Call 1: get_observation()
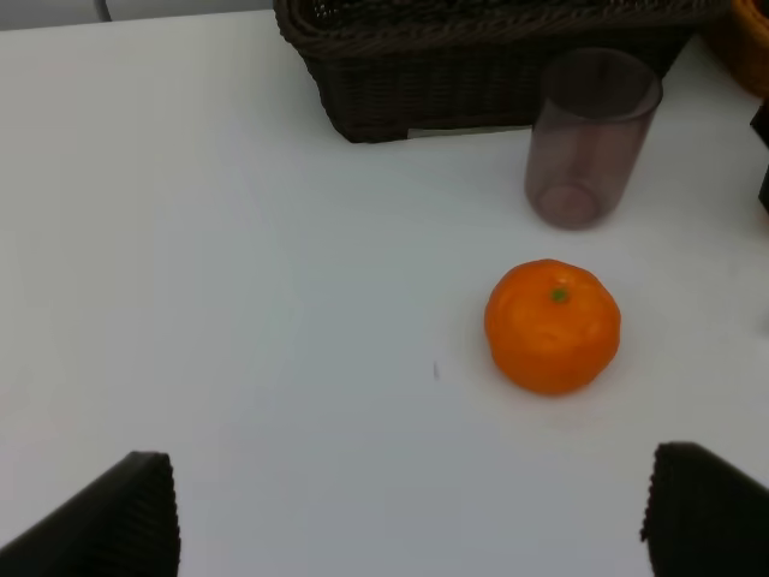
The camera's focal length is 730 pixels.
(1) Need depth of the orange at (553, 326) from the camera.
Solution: approx. 392 millimetres
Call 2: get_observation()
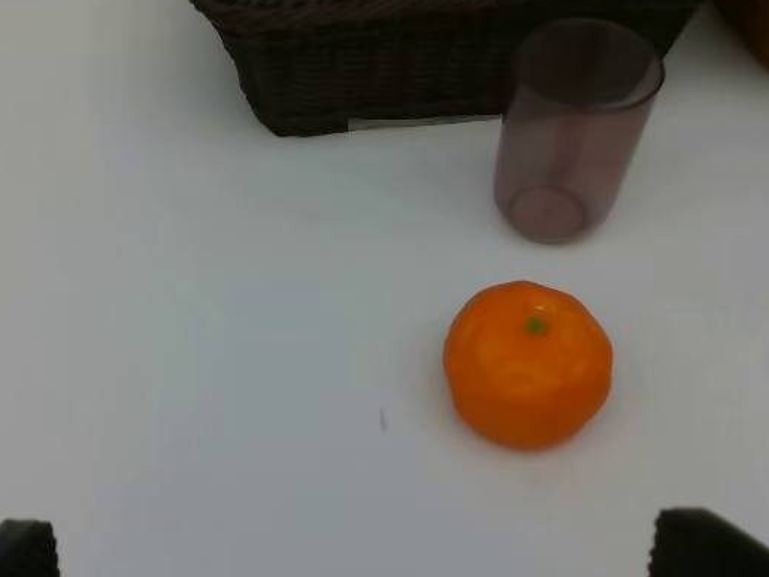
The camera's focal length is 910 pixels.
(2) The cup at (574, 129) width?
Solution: approx. 65 millimetres
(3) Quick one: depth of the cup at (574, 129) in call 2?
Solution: approx. 429 millimetres
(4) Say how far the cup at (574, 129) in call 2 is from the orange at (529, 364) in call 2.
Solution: approx. 118 millimetres
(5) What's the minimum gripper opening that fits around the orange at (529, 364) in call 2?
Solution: approx. 74 millimetres
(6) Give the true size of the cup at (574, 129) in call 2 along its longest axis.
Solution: approx. 115 millimetres
